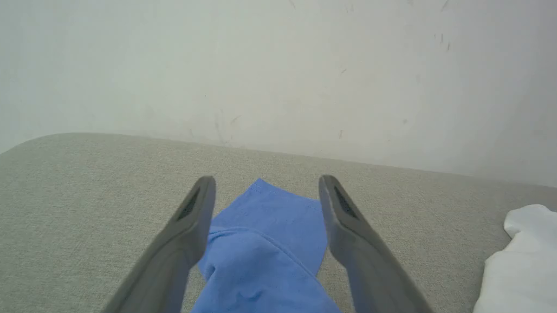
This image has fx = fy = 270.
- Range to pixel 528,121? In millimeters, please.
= 556
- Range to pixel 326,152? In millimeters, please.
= 600
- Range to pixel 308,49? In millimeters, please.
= 487
